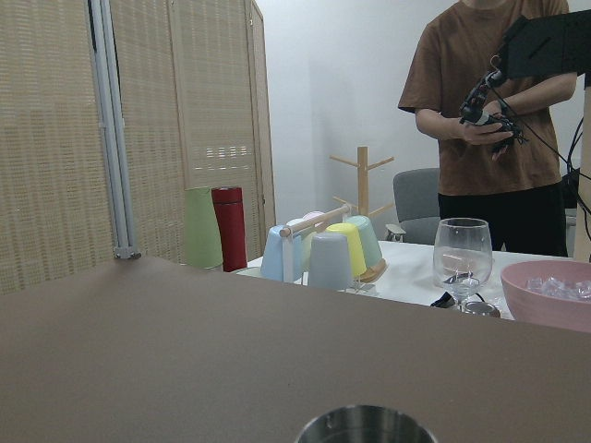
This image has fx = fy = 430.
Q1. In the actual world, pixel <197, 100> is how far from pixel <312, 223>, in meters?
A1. Roughly 1.10 meters

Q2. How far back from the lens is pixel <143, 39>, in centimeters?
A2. Roughly 139 centimeters

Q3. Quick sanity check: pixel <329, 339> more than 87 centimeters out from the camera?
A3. No

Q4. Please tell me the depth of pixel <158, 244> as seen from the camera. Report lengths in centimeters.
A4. Roughly 152 centimeters

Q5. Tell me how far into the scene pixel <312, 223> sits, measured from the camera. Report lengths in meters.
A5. Roughly 0.76 meters

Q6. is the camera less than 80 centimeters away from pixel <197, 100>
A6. No

